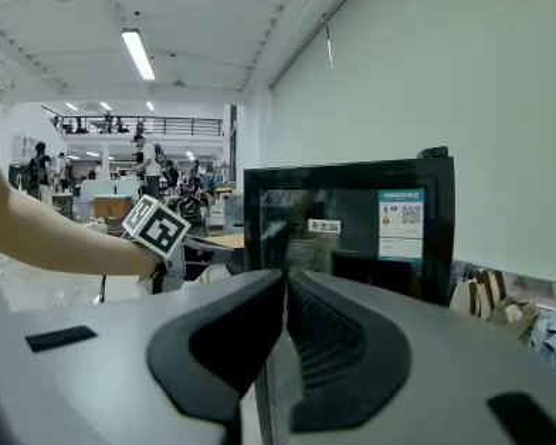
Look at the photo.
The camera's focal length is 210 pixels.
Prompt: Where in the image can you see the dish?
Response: The camera can't see the dish from here.

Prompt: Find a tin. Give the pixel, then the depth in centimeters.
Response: There isn't a tin in this view.

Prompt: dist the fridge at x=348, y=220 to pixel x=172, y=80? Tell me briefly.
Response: The distance of the fridge at x=348, y=220 from pixel x=172, y=80 is about 399.7cm.

